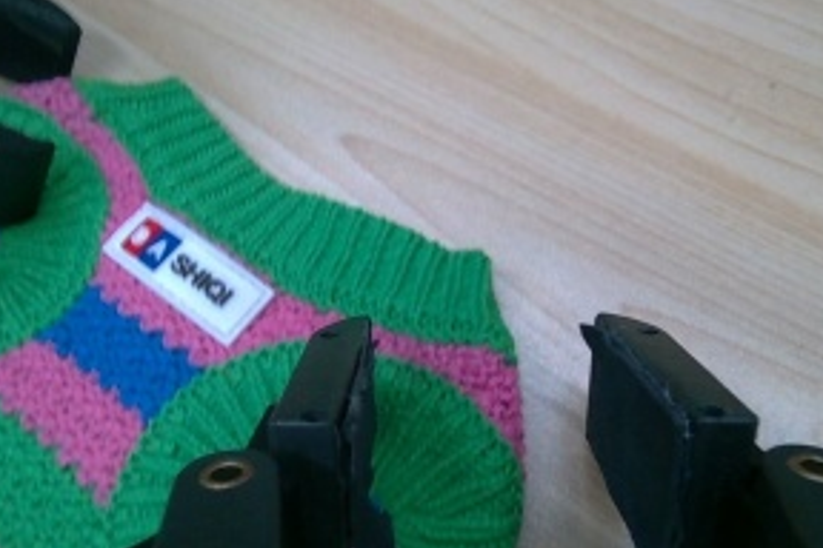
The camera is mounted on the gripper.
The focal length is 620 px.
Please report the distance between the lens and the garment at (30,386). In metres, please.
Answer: 0.12 metres
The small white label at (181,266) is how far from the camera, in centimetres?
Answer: 13 centimetres
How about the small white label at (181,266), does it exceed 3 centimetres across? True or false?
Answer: False
